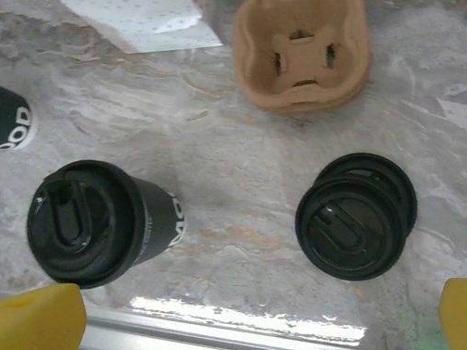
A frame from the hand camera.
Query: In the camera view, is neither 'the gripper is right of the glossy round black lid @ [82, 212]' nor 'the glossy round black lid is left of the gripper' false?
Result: Yes
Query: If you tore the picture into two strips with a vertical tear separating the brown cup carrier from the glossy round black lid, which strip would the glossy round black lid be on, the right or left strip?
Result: Left
